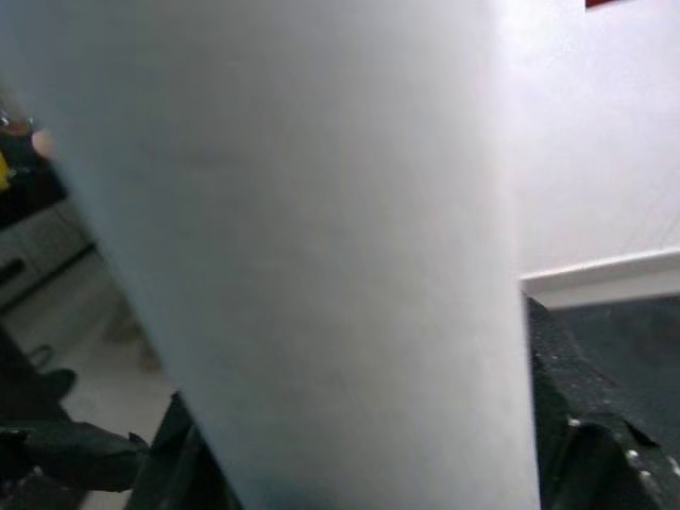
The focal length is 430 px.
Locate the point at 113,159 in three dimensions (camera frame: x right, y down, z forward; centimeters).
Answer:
(-2.2, -0.9, 4.2)

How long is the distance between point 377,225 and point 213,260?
1.8cm

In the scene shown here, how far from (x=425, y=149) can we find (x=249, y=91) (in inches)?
0.68

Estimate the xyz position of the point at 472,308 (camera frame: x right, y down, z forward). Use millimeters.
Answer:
(15, 7, 50)

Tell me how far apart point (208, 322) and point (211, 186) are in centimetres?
1.8

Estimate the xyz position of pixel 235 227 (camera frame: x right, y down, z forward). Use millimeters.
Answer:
(-10, -2, 43)

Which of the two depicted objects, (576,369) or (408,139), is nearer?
(408,139)

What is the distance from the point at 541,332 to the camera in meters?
0.07

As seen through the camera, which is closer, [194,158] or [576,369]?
[194,158]

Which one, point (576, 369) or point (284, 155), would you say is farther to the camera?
point (576, 369)

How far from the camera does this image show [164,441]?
0.07 meters

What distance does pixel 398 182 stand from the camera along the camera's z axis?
0.139 feet

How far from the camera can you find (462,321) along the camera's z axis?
5.0 cm

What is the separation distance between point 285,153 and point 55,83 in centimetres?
2.1

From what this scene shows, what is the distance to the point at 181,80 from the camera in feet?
0.13

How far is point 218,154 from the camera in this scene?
0.133 feet

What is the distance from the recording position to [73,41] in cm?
3.7

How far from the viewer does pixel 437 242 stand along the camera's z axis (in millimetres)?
45

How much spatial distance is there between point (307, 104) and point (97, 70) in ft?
0.06

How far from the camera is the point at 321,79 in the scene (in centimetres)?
3.9

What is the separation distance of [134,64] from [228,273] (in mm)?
22
